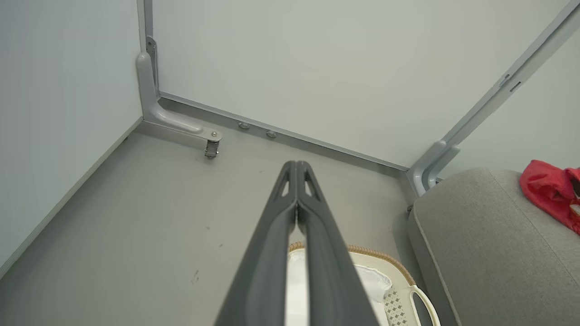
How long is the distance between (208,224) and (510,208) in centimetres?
66.3

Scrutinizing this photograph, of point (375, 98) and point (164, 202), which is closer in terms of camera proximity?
point (164, 202)

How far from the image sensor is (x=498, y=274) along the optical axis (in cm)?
40.4

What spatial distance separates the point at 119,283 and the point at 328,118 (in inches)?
28.04

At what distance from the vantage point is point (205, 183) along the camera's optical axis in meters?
0.619

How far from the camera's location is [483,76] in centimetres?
64.2

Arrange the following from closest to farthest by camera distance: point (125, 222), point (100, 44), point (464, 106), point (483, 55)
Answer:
point (100, 44), point (125, 222), point (483, 55), point (464, 106)

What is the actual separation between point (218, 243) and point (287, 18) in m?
0.602

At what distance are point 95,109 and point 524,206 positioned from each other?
34.67 inches

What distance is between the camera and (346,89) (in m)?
0.706

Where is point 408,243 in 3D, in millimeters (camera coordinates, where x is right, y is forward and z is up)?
(364, 690, -214)

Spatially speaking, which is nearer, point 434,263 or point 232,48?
point 434,263

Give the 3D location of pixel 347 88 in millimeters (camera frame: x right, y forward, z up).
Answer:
(178, 704, 270)

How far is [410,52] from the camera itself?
2.016ft

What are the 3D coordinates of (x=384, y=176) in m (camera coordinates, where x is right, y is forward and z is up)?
(0.376, 0.905, -0.010)

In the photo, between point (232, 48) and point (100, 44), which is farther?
point (232, 48)

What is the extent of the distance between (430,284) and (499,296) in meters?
0.173

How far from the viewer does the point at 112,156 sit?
1.885 ft

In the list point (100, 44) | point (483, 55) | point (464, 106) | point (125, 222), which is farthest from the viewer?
point (464, 106)

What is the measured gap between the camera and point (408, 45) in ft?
1.975

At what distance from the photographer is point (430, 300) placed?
1.769 feet

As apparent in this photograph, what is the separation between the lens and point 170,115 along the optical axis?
0.649 metres

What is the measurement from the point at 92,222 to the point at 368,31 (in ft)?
2.638
